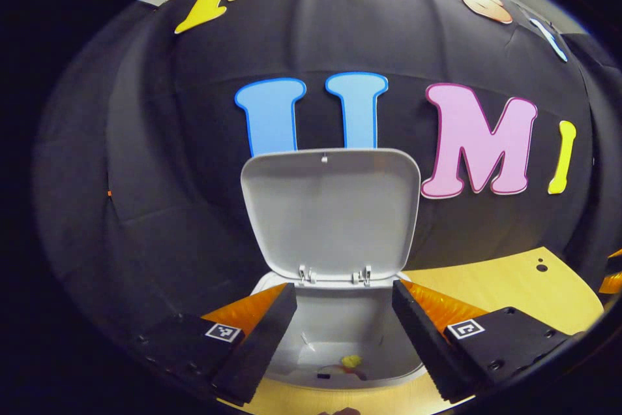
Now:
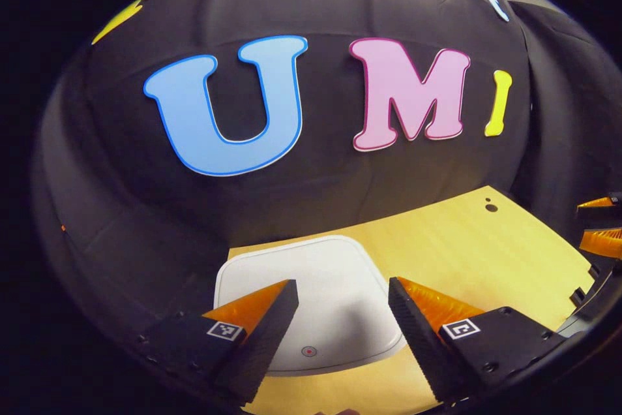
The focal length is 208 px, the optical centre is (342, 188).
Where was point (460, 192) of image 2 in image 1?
[516, 251]
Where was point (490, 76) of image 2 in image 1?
[556, 127]
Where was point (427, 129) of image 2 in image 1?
[493, 183]
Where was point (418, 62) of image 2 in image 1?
[488, 111]
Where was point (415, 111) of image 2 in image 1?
[483, 163]
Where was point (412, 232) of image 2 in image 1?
[459, 286]
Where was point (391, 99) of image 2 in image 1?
[461, 148]
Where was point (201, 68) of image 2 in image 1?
[291, 91]
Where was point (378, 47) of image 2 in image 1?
[452, 94]
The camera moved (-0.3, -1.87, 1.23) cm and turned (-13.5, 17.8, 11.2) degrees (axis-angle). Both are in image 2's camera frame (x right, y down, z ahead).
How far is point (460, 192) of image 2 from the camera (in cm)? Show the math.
Match in image 1: (516, 251)
Lens distortion: too large to triangulate
Depth ≈ 73.7 cm
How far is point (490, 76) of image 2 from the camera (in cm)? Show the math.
Match in image 1: (556, 127)
Lens distortion: too large to triangulate
Depth ≈ 45.3 cm
